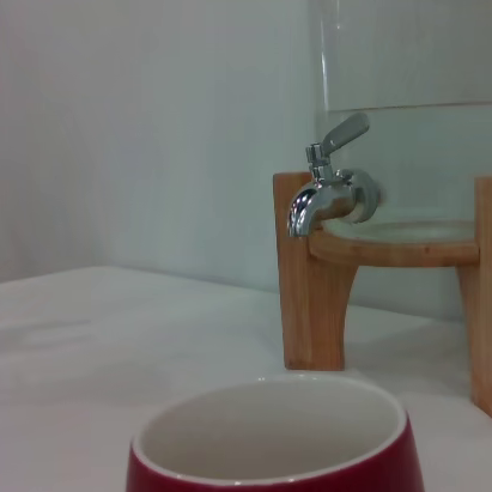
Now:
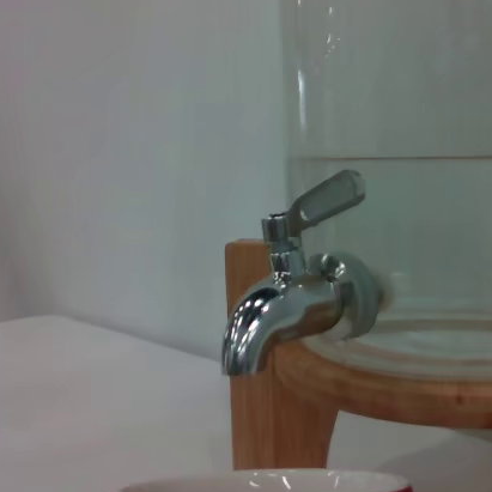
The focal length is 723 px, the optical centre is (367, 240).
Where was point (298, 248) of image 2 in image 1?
[328, 164]
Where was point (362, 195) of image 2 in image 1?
[367, 127]
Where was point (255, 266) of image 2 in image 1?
[293, 187]
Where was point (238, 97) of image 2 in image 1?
[260, 77]
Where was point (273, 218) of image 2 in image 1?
[313, 146]
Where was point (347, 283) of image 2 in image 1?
[358, 187]
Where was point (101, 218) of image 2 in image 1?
[145, 180]
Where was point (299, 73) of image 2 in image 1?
[323, 58]
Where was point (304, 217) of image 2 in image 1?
[333, 143]
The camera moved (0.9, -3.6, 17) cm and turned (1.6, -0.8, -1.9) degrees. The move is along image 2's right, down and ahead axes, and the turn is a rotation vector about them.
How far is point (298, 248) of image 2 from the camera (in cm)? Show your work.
Match in image 1: (328, 164)
Lens distortion: small
Corrected for the turn = (328, 164) rotated by (-1.6, 0.8, 1.9) degrees = (340, 183)
Disparity in y = 183 - 248 = -65 px
Pixels from centre = 183 - 240 = -57 px
Depth = (focal length * move down - pixels from centre * move ahead) / disparity = (723 * (-3.6) - (-57) * 17) / (-65) = (-2602.8 - (-969)) / (-65) = -1633.8 / (-65) = 25.1 cm
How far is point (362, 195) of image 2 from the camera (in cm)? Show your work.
Match in image 1: (367, 127)
Lens distortion: small
Corrected for the turn = (367, 127) rotated by (-1.6, 0.8, 1.9) degrees = (380, 148)
Disparity in y = 148 - 195 = -47 px
Pixels from centre = 148 - 240 = -92 px
Depth = (focal length * move down - pixels from centre * move ahead) / disparity = (723 * (-3.6) - (-92) * 17) / (-47) = (-2602.8 - (-1564)) / (-47) = -1038.8 / (-47) = 22.1 cm
